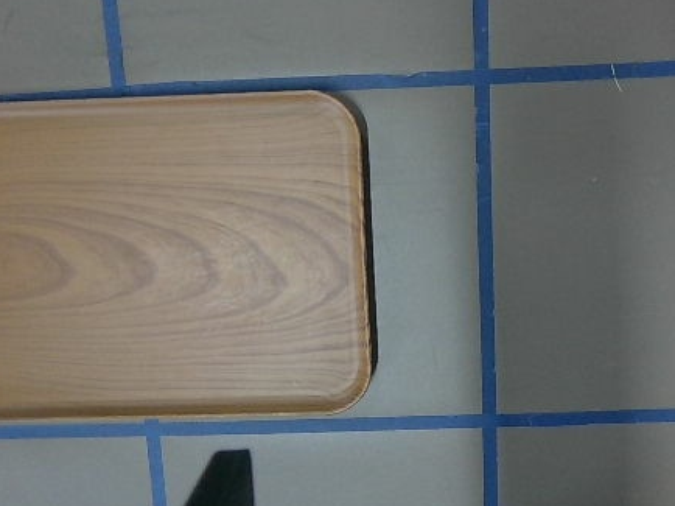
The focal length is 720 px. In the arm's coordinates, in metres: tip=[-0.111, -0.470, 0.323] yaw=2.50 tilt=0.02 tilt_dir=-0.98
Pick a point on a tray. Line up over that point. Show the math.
Tray: at (139, 257)
Spot straight below the gripper: (444, 238)
Error right in the image ≈ -0.213 m
Error up in the image ≈ -0.011 m
Image right, in the arm's axes = (cos(yaw), sin(yaw)) = (cos(2.50), sin(2.50)) = (-0.801, 0.598)
Image up, in the arm's axes = (-sin(yaw), cos(yaw)) = (-0.598, -0.801)
Move = error right * image right + error up * image up = -0.213 * (-0.801, 0.598) + (-0.011) * (-0.598, -0.801) = (0.177, -0.119) m
New position = tip + move = (-0.111, -0.470) + (0.177, -0.119) = (0.066, -0.589) m
Distance to move = sqrt(0.177^2 + (-0.119)^2) = 0.213 m
Already lined up (within 0.02 m)? 0.213 >= 0.02, so no
